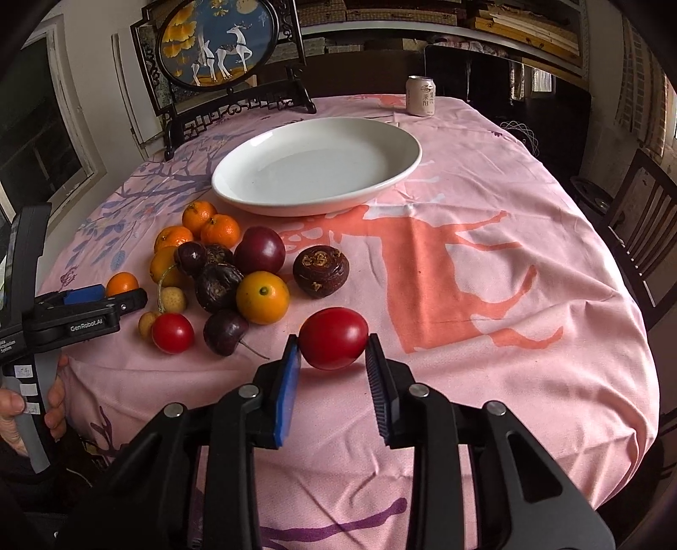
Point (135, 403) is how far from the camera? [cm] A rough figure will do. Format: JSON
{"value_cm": 11}
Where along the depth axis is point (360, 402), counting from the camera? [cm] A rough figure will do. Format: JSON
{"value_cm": 13}
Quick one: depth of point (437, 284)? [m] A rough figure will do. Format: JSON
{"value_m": 0.18}
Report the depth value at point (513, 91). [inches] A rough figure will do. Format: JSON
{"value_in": 61}
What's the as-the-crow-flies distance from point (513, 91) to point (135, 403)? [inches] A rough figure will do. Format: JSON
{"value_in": 116}
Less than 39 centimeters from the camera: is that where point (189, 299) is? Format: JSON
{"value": true}
